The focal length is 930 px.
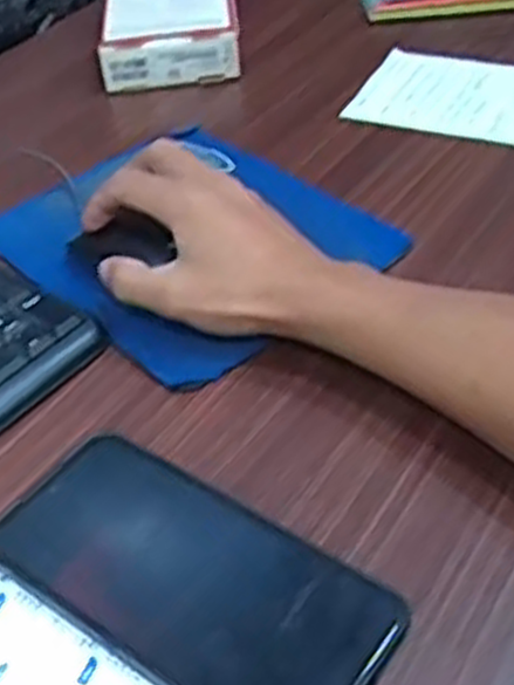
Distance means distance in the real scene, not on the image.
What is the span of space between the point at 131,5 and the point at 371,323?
1.409 ft

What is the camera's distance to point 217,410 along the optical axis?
0.454 m

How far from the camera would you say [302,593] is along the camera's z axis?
1.182 ft

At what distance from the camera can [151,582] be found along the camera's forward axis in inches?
14.43

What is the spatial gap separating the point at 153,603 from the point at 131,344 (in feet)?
0.519

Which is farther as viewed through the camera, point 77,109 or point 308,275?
point 77,109

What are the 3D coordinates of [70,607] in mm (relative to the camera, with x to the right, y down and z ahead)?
(-73, 103, 361)

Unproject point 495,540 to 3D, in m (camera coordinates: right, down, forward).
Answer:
(0.097, 0.080, 0.388)

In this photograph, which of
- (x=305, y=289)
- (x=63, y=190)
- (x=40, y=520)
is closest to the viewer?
(x=40, y=520)

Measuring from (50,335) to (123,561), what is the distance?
0.471 feet

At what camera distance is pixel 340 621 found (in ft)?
1.158

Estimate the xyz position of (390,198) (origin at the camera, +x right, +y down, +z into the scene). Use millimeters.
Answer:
(94, -102, 670)

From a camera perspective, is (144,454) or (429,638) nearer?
(429,638)

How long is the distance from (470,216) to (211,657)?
0.396 m

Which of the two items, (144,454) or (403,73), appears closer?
(144,454)

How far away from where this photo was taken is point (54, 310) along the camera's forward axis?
1.583 feet

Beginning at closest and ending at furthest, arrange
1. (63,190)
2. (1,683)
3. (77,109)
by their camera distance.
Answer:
(1,683), (63,190), (77,109)

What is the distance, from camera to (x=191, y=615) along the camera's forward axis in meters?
0.356

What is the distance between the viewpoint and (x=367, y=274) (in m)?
0.451

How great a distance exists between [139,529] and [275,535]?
0.056 metres

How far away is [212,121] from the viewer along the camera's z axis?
71.9cm

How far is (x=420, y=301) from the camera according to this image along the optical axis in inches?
16.60

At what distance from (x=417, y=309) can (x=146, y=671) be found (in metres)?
0.190
